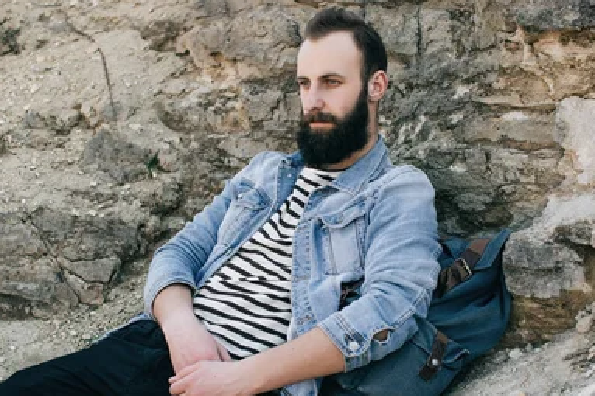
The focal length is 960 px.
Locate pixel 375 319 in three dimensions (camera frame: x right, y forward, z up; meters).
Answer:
(0.25, 3.08, -0.39)

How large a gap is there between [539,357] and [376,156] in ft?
3.10

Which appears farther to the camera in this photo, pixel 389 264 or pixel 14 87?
pixel 14 87

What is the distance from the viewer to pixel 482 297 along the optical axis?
3.50m

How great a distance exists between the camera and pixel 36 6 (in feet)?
16.8

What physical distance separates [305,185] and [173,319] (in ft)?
2.44

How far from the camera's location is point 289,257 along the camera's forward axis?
348 centimetres

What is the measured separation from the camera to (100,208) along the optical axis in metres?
4.31

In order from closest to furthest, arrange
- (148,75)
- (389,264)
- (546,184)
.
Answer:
(389,264), (546,184), (148,75)

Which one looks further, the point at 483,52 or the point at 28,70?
the point at 28,70

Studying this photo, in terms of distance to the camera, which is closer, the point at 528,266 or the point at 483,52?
the point at 528,266

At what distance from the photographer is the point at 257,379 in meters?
3.06

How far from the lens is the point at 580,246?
346 centimetres

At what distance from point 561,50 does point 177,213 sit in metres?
1.82

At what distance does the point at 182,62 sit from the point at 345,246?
5.63 ft

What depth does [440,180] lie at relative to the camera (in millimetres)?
4025

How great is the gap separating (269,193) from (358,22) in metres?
0.72

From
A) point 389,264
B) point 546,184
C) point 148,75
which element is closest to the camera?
point 389,264

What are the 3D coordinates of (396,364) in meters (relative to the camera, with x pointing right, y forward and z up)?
(0.33, 3.19, -0.55)

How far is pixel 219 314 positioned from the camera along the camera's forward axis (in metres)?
3.37

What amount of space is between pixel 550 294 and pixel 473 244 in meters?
0.33

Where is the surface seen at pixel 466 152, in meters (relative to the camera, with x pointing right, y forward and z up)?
(0.70, 3.99, 0.19)

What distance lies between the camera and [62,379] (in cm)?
326
